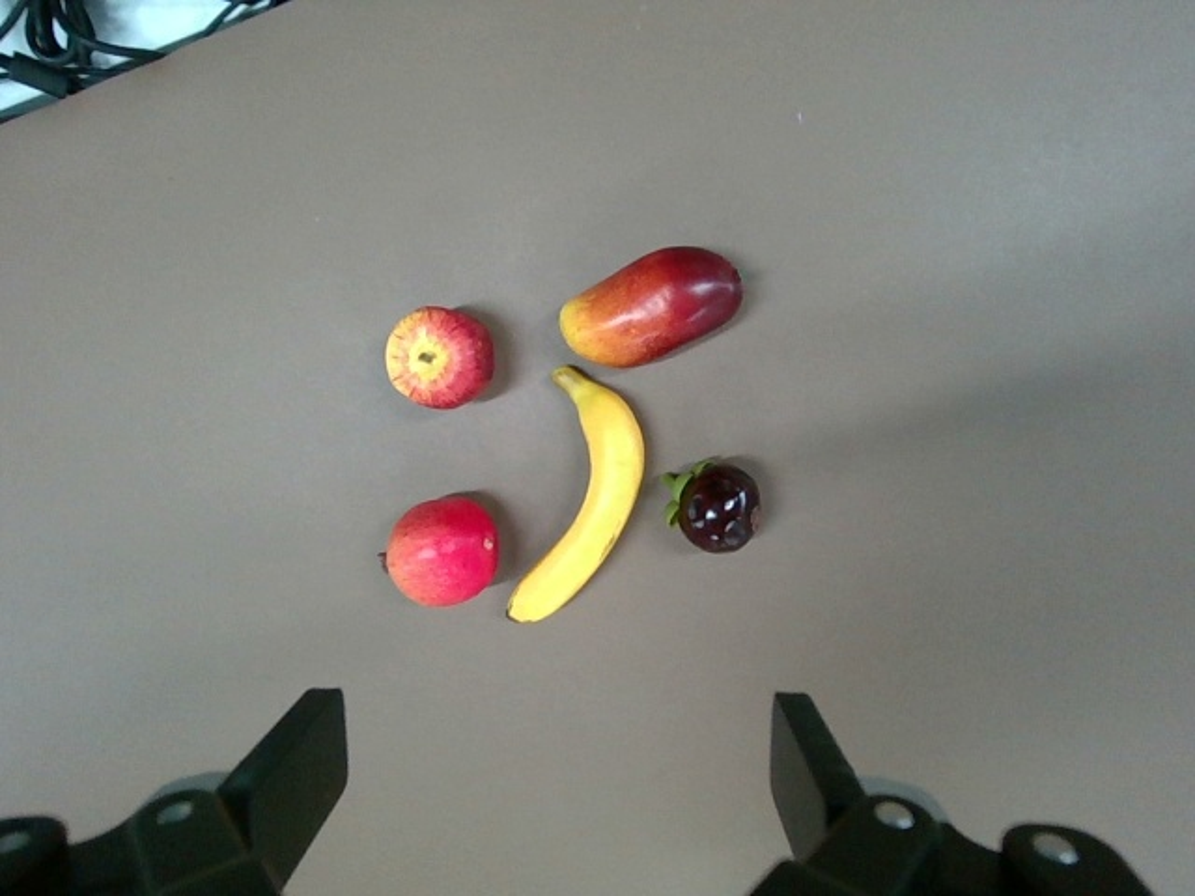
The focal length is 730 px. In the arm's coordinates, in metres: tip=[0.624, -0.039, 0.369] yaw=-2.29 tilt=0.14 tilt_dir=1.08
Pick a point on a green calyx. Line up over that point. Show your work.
Green calyx: at (674, 480)
Where the gripper would land: (659, 478)
Gap right in the picture ≈ 0.012 m
Gap up in the picture ≈ 0.001 m
Picture right, in the arm's axes = (cos(yaw), sin(yaw)) = (cos(-2.29), sin(-2.29)) = (-0.659, -0.752)
Picture up, in the arm's axes = (-sin(yaw), cos(yaw)) = (0.752, -0.659)
Move = gap right * picture right + gap up * picture up = 0.012 * (-0.659, -0.752) + 0.001 * (0.752, -0.659) = (-0.007, -0.010) m
New position = tip + move = (0.624, -0.039) + (-0.007, -0.010) = (0.617, -0.049) m
Distance to move = sqrt((-0.007)^2 + (-0.010)^2) = 0.012 m
Lined up to begin with (within 0.02 m)? 0.012 < 0.02, so yes
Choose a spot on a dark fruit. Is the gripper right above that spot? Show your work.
Dark fruit: at (716, 495)
Where the gripper would land: (659, 478)
Gap right in the picture ≈ 0.040 m
Gap up in the picture ≈ -0.003 m
Picture right, in the arm's axes = (cos(yaw), sin(yaw)) = (cos(-2.29), sin(-2.29)) = (-0.659, -0.752)
Picture up, in the arm's axes = (-sin(yaw), cos(yaw)) = (0.752, -0.659)
Move = gap right * picture right + gap up * picture up = 0.040 * (-0.659, -0.752) + (-0.003) * (0.752, -0.659) = (-0.029, -0.028) m
New position = tip + move = (0.624, -0.039) + (-0.029, -0.028) = (0.595, -0.067) m
Distance to move = sqrt((-0.029)^2 + (-0.028)^2) = 0.040 m
Lined up (within 0.02 m)? 0.040 >= 0.02, so no
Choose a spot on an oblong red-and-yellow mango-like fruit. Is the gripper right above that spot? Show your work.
Oblong red-and-yellow mango-like fruit: at (674, 294)
Where the gripper would land: (659, 478)
Gap right in the picture ≈ 0.016 m
Gap up in the picture ≈ 0.128 m
Picture right, in the arm's axes = (cos(yaw), sin(yaw)) = (cos(-2.29), sin(-2.29)) = (-0.659, -0.752)
Picture up, in the arm's axes = (-sin(yaw), cos(yaw)) = (0.752, -0.659)
Move = gap right * picture right + gap up * picture up = 0.016 * (-0.659, -0.752) + 0.128 * (0.752, -0.659) = (0.086, -0.096) m
New position = tip + move = (0.624, -0.039) + (0.086, -0.096) = (0.710, -0.135) m
Distance to move = sqrt(0.086^2 + (-0.096)^2) = 0.129 m
Lined up (within 0.02 m)? 0.129 >= 0.02, so no
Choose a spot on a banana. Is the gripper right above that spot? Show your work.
Banana: at (611, 430)
Where the gripper would land: (659, 478)
Gap right in the picture ≈ -0.031 m
Gap up in the picture ≈ 0.040 m
Picture right, in the arm's axes = (cos(yaw), sin(yaw)) = (cos(-2.29), sin(-2.29)) = (-0.659, -0.752)
Picture up, in the arm's axes = (-sin(yaw), cos(yaw)) = (0.752, -0.659)
Move = gap right * picture right + gap up * picture up = -0.031 * (-0.659, -0.752) + 0.040 * (0.752, -0.659) = (0.051, -0.003) m
New position = tip + move = (0.624, -0.039) + (0.051, -0.003) = (0.675, -0.042) m
Distance to move = sqrt(0.051^2 + (-0.003)^2) = 0.051 m
Lined up (within 0.02 m)? 0.051 >= 0.02, so no
